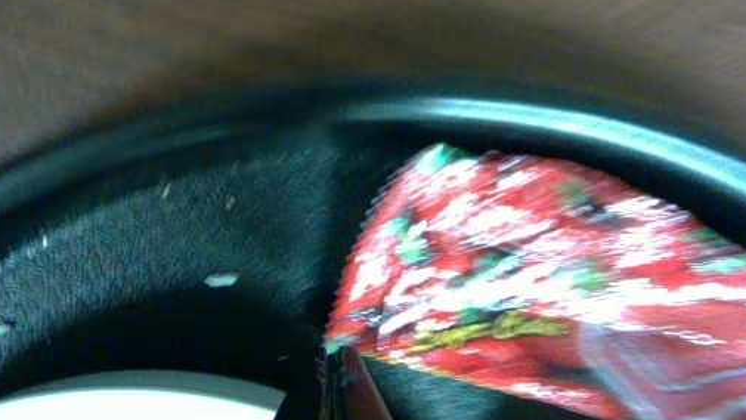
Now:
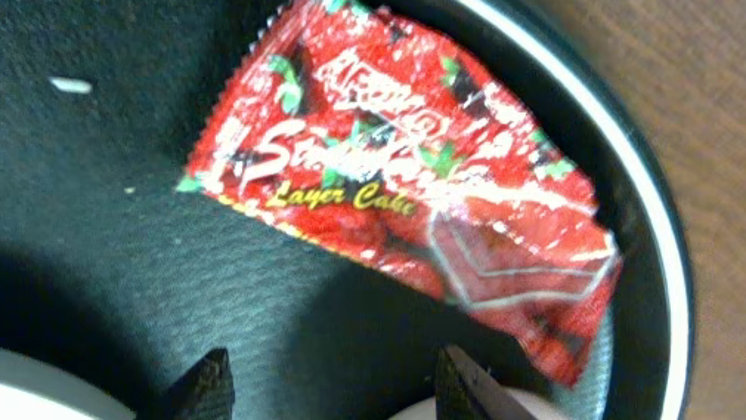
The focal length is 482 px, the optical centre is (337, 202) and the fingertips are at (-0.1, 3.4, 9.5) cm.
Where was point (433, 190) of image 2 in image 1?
[583, 306]
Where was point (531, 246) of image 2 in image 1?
[722, 346]
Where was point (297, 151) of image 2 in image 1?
[428, 297]
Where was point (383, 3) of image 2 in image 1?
[488, 149]
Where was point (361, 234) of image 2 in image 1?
[511, 366]
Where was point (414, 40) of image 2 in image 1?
[527, 172]
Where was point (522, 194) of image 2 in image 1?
[695, 294]
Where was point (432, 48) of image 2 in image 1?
[547, 175]
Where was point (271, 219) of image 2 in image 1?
[415, 365]
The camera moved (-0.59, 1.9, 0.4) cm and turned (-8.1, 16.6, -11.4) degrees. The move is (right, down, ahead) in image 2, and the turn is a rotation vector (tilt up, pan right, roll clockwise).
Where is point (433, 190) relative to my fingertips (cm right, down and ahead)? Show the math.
In image 1: (583, 306)
Lens distortion: small
With the camera's turn undone = (583, 306) rotated by (8.1, -16.6, 11.4) degrees = (407, 259)
Disparity in y = 259 - 190 = 69 px
Pixels from centre = 259 - 202 = 57 px
Depth = (focal length × move down - pixels from centre × move ahead) / disparity = (482 × 1.9 - 57 × 0.4) / 69 = (915.8 - 22.8) / 69 = 893 / 69 = 12.9 cm
Right of the camera = (x - centre x) × depth / focal length = (433 - 337) × 12.9 / 482 = 2.6 cm
Down from the camera = (y - centre y) × depth / focal length = (190 - 202) × 12.9 / 482 = -0.3 cm
From the fingertips = (right, down, depth) - fingertips = (2.6, -0.3, 12.9) - (-0.1, 3.4, 9.5) = (2.7, -3.7, 3.4) cm
Between the fingers? no
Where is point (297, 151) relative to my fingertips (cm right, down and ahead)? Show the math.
In image 1: (428, 297)
Lens distortion: small
With the camera's turn undone = (428, 297) rotated by (8.1, -16.6, 11.4) degrees = (274, 229)
Disparity in y = 229 - 151 = 78 px
Pixels from centre = 229 - 202 = 27 px
Depth = (focal length × move down - pixels from centre × move ahead) / disparity = (482 × 1.9 - 27 × 0.4) / 78 = (915.8 - 10.8) / 78 = 905 / 78 = 11.6 cm
Right of the camera = (x - centre x) × depth / focal length = (297 - 337) × 11.6 / 482 = -1.0 cm
Down from the camera = (y - centre y) × depth / focal length = (151 - 202) × 11.6 / 482 = -1.2 cm
From the fingertips = (right, down, depth) - fingertips = (-1.0, -1.2, 11.6) - (-0.1, 3.4, 9.5) = (-0.9, -4.6, 2.1) cm
Between the fingers? no
